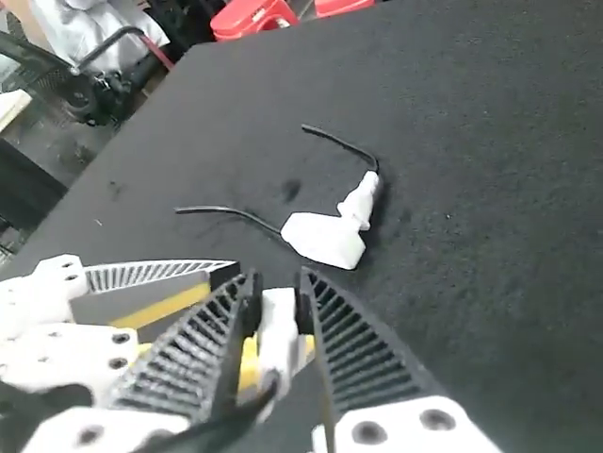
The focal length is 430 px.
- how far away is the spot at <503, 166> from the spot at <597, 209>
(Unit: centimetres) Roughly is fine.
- 6 cm
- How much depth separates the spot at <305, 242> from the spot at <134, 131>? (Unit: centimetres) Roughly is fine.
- 28 cm
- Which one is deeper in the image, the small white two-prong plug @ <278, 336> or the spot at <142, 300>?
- The spot at <142, 300>
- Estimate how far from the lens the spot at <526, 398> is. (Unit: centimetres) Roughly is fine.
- 18 cm
